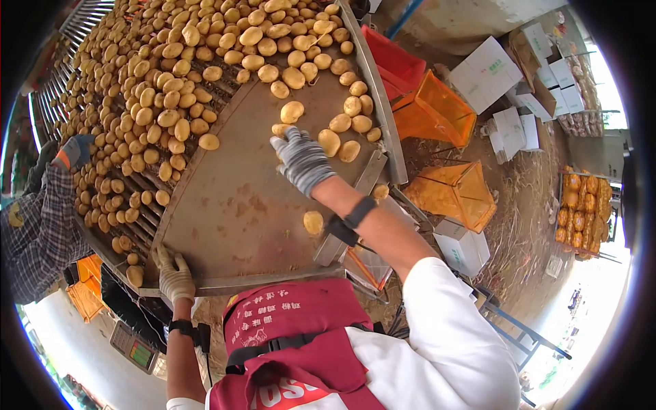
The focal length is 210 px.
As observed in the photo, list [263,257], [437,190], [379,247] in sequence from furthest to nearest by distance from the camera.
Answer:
[437,190], [263,257], [379,247]

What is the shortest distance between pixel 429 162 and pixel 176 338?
1.48m

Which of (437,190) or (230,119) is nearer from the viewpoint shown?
(230,119)

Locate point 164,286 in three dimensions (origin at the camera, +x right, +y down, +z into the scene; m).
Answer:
(-0.354, 0.190, 0.354)

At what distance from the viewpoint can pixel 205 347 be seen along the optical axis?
0.30 meters

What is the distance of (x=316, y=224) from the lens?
0.46 metres

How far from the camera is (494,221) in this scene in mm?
1326

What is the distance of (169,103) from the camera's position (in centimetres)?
32.8

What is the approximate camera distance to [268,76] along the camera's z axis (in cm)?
38.7

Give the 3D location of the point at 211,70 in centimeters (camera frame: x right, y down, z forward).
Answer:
(-24.3, -30.1, 35.9)

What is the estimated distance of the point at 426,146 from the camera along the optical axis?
121.6 centimetres

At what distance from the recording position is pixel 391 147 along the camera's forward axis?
46.0cm

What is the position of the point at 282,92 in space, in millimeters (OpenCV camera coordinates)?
(-80, -241, 408)

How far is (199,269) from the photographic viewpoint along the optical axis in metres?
0.44

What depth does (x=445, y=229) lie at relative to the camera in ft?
3.80

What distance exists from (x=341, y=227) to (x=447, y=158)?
1.29m

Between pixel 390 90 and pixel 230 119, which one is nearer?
pixel 230 119

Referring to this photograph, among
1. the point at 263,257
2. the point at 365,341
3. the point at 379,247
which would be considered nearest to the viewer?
the point at 365,341

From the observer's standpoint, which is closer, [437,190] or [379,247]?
[379,247]

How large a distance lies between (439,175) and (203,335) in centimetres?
117.3

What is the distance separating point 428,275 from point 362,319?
15.5 centimetres

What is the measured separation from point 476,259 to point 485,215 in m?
0.54

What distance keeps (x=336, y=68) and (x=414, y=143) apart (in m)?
0.97
